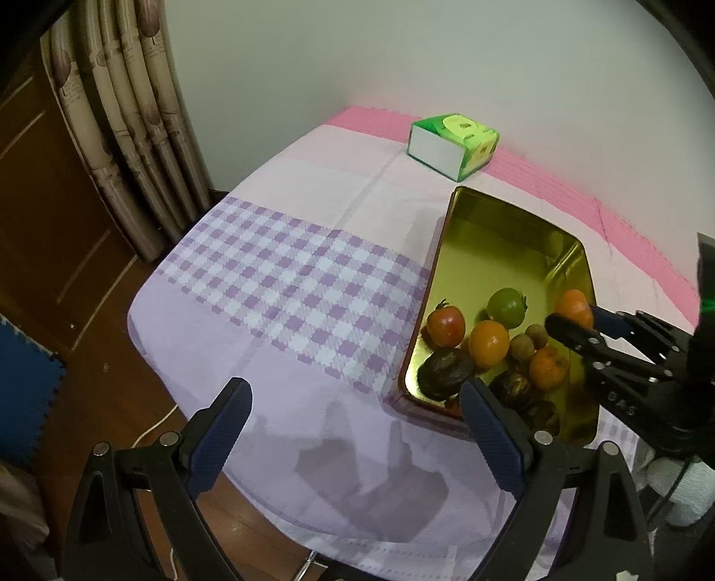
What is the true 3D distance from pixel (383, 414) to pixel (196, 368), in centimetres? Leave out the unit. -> 16.3
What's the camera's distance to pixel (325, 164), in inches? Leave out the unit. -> 14.0
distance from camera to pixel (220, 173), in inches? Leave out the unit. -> 35.4
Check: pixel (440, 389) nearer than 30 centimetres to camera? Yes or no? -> yes
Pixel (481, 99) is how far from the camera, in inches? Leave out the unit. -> 14.9
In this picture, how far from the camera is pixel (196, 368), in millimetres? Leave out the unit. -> 207
